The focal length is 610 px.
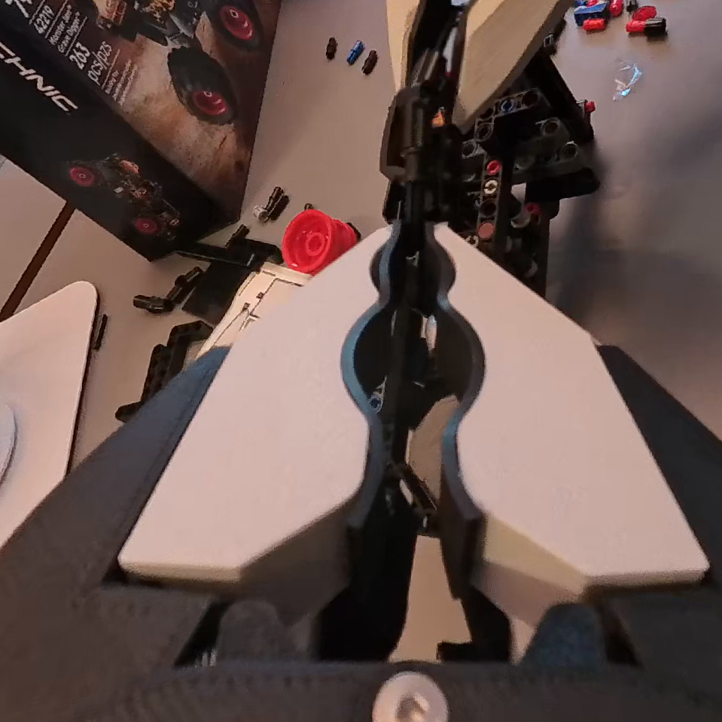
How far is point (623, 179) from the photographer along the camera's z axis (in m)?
0.233

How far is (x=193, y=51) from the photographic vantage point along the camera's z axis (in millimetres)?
349

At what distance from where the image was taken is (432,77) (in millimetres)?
135

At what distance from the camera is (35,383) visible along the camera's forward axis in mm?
387

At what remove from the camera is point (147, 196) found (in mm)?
339

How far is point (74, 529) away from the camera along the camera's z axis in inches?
2.91

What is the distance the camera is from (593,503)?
0.071 metres

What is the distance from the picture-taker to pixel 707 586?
63 mm

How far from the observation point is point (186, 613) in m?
0.065
